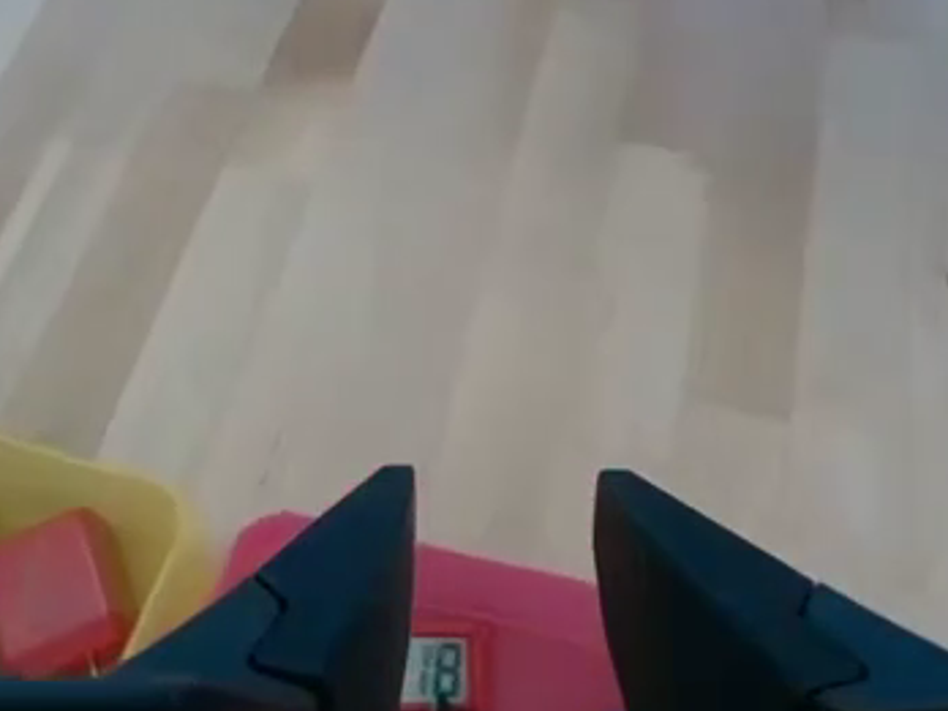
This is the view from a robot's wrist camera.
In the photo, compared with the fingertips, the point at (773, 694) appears lower.
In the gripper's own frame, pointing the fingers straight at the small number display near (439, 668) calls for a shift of 0.003 metres to the left and 0.161 metres down.
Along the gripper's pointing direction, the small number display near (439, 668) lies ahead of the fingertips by 0.165 metres.
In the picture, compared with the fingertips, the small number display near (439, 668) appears lower.
